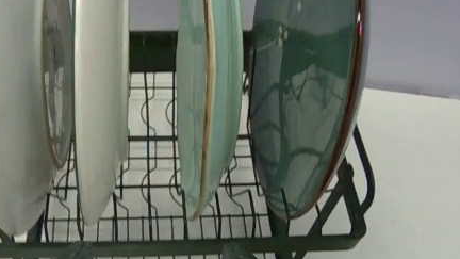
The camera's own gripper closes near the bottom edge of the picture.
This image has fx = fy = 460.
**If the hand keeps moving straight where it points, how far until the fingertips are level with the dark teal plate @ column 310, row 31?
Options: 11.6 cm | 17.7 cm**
17.7 cm

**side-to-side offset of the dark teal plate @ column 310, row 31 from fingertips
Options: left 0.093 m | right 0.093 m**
right 0.093 m

